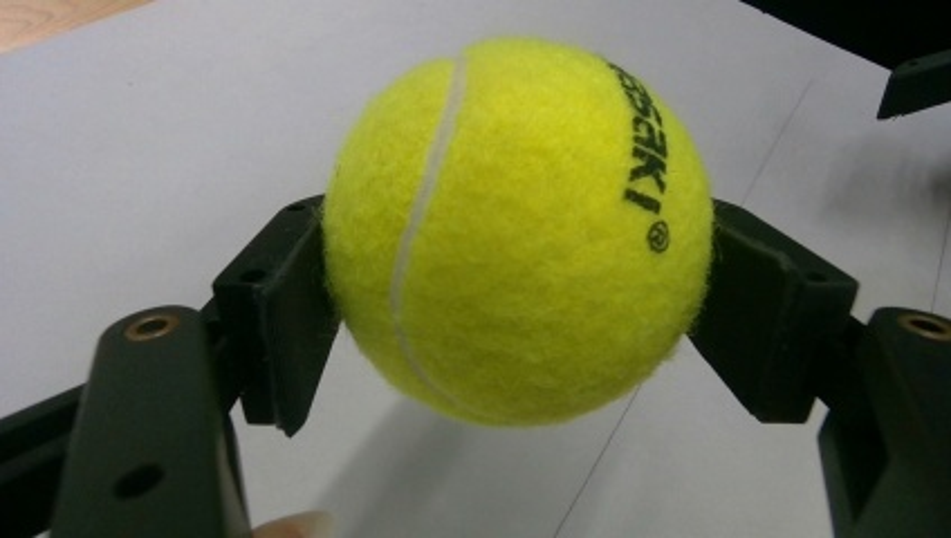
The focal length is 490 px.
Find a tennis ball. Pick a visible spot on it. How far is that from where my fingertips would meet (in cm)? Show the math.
Where the fingertips would meet: at (497, 248), depth ≈ 10.8 cm
Tennis ball: at (519, 205), depth ≈ 6.5 cm
Forward = object depth - fingertip depth = 6.5 - 10.8 = -4.3 cm
Right of the fingertips ≈ 0.1 cm
Down from the fingertips ≈ -0.4 cm
Distance = √(forward² + right² + down²) = √((-4.3)² + 0.1² + (-0.4)²) = 4.3 cm
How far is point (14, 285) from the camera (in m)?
0.156
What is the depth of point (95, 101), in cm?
20.5
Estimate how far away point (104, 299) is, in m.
0.158
